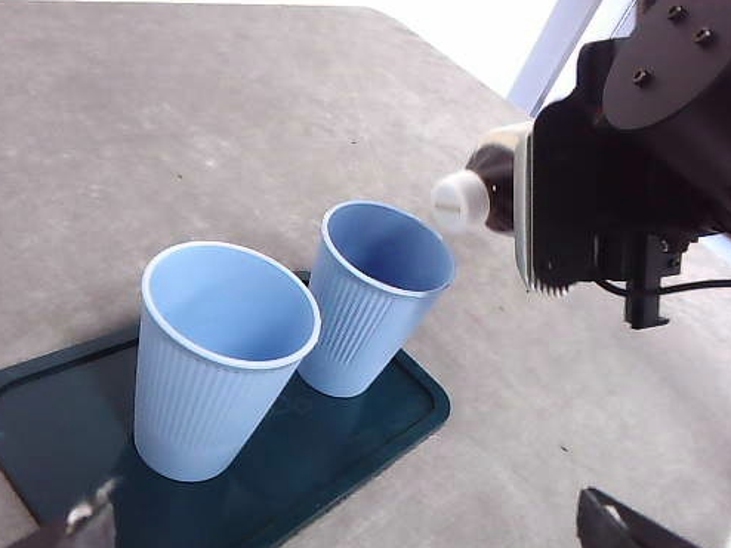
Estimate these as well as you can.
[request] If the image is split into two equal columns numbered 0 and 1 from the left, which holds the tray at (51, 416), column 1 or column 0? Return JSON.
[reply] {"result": "column 0"}
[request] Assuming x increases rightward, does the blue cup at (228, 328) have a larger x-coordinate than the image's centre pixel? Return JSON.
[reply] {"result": "no"}
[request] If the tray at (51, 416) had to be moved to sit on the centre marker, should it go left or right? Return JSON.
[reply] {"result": "right"}
